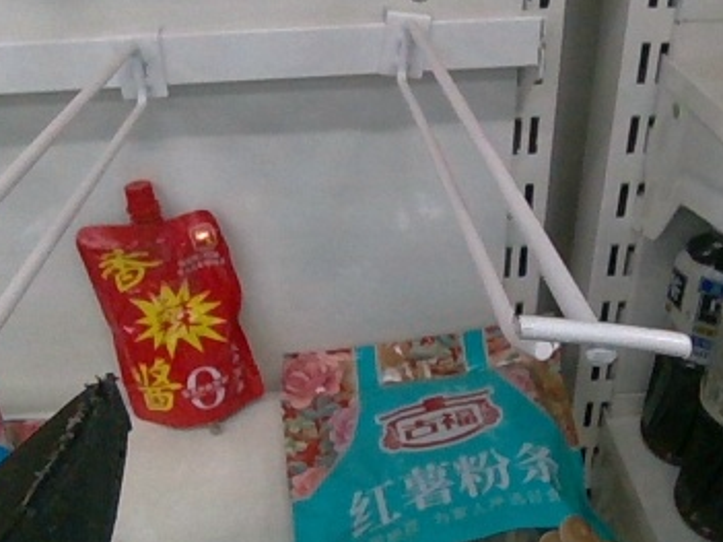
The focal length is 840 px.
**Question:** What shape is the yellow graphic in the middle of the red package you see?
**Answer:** It is a spiky starburst.

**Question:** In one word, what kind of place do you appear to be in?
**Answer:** Store

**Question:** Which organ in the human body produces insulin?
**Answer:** The pancreas

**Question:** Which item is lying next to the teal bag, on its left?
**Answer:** The red package with a screw cap is to the left of the teal bag.

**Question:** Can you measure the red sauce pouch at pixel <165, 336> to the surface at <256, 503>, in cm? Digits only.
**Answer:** 12.1

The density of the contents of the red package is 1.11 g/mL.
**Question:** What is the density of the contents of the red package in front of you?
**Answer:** The density of its contents is 1.11 g/mL.

